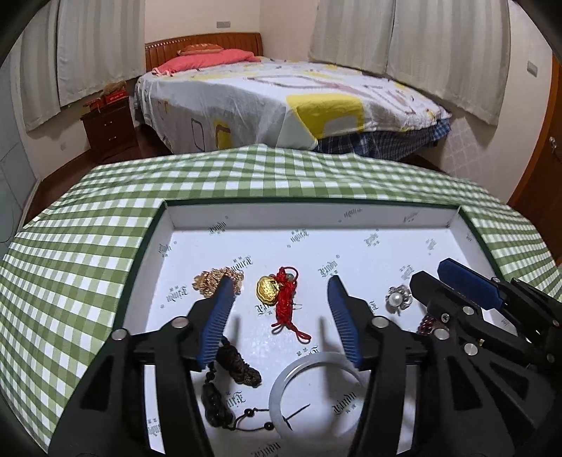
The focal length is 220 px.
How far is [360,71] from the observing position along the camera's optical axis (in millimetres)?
1303

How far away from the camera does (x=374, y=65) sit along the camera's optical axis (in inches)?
46.15

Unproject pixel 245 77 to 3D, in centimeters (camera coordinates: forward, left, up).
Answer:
(51.9, 10.4, 43.5)

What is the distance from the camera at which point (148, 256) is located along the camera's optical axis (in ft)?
0.488

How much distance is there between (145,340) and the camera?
0.220 ft

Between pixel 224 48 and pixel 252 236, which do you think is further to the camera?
pixel 224 48

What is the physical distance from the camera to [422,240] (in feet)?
0.658

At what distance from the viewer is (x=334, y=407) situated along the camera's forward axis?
9.9 centimetres

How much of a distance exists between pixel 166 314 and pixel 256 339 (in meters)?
0.071

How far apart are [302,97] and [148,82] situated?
1.501 metres

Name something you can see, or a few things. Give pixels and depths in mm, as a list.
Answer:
- checked counter (246, 169): 283 mm

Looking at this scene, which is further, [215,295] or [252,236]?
[252,236]

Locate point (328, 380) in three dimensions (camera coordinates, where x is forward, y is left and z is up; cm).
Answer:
(11.3, -3.1, -10.0)

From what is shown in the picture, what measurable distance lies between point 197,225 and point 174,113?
0.804 meters

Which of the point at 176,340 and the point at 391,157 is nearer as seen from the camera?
the point at 176,340

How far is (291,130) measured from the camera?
13.72 inches

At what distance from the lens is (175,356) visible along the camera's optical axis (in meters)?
0.057

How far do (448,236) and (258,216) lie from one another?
226 mm
